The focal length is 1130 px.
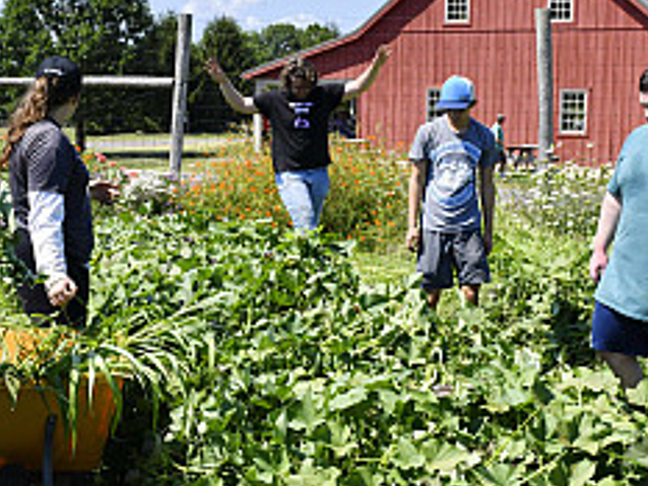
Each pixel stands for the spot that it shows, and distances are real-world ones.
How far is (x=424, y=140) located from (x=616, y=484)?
335 cm

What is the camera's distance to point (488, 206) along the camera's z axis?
6.12m

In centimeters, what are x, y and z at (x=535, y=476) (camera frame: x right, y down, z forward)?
(55, 61, 297)

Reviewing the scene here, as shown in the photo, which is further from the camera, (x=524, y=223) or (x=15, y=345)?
(x=524, y=223)

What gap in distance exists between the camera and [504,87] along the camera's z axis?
28.6m

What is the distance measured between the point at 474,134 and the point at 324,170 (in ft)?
3.98

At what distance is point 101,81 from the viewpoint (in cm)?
1080

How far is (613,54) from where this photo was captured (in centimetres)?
2801

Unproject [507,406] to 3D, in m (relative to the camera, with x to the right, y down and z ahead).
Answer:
(0.52, 0.47, 3.25)

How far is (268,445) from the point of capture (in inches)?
127

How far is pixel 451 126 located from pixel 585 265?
1.53 metres

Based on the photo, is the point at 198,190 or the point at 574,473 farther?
the point at 198,190

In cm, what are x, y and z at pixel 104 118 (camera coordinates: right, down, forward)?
(-937, -533, 4783)

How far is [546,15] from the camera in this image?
1110cm

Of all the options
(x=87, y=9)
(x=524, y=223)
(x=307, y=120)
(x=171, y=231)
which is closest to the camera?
(x=171, y=231)

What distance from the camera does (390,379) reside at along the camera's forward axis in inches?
133

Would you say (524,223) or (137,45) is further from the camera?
(137,45)

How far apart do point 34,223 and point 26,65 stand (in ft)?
196

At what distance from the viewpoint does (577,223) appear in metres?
9.73

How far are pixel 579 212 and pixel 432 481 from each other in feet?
23.8

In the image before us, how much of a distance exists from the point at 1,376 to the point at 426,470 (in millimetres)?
1210

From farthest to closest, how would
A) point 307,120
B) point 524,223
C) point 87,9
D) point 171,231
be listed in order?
point 87,9, point 524,223, point 307,120, point 171,231

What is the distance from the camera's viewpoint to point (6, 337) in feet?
11.1
